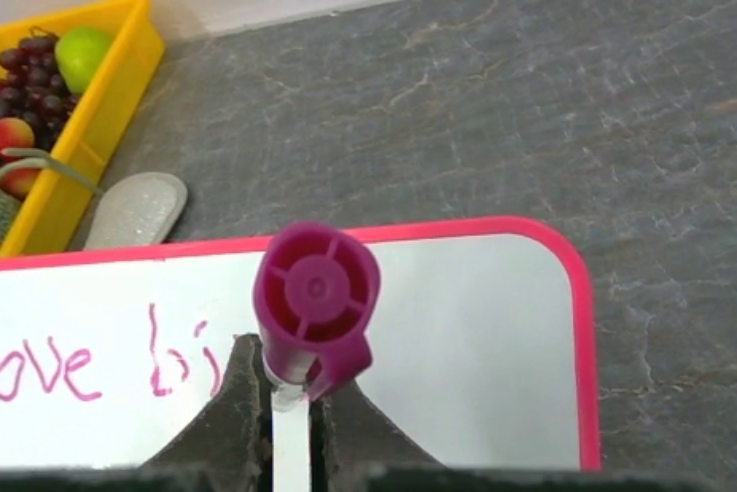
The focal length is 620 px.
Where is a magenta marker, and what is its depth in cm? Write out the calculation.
Location: (317, 277)
Edge pixels: (253, 305), (369, 316)
Size in pixels = √((369 − 253)² + (316 − 305)²) = 117 px
Real size ≈ 1.2 cm
Depth = focal length × real size ÷ size in pixels = 620 × 1.2 ÷ 117 = 6.4 cm
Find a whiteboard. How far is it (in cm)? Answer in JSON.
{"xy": [62, 360], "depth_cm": 27.4}
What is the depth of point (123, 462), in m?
0.262
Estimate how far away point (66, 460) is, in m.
0.275
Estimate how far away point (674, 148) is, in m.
0.379
